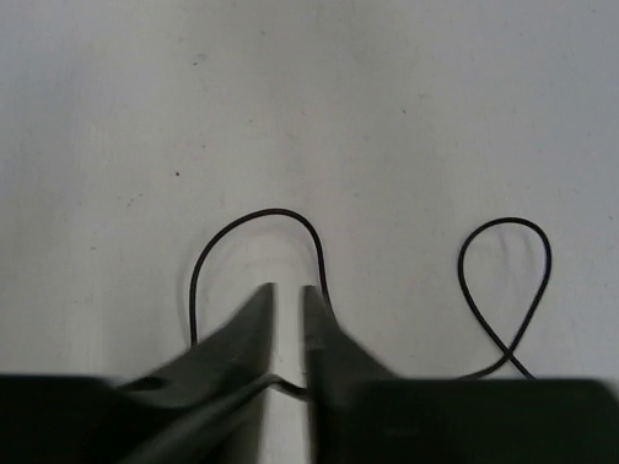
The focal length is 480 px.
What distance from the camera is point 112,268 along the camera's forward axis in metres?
0.272

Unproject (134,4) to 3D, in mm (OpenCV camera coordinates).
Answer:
(-120, -156, 329)

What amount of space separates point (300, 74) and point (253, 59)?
33mm

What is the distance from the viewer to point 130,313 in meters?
0.265

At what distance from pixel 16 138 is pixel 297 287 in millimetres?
194

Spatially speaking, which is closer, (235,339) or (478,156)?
(235,339)

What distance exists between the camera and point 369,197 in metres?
0.303

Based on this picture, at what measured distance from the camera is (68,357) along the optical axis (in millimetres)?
255

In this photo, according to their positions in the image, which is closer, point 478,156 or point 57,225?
point 57,225

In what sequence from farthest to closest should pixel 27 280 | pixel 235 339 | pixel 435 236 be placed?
pixel 435 236, pixel 27 280, pixel 235 339

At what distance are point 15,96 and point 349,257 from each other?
0.757ft

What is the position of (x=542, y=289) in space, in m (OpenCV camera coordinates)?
(0.143, 0.035, 0.294)

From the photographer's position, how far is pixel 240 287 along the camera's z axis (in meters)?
0.276

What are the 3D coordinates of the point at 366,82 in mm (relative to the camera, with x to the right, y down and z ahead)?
(39, -101, 329)

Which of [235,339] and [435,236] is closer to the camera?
[235,339]

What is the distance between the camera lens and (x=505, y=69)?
0.345 m

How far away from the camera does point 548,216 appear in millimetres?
312

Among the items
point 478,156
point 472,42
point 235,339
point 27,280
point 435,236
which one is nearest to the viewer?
point 235,339

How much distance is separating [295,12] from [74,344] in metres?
0.259

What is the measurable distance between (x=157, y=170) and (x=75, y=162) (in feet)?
0.161

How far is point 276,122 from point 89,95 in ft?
0.394

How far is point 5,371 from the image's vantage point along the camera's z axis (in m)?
0.249

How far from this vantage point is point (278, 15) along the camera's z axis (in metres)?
0.339
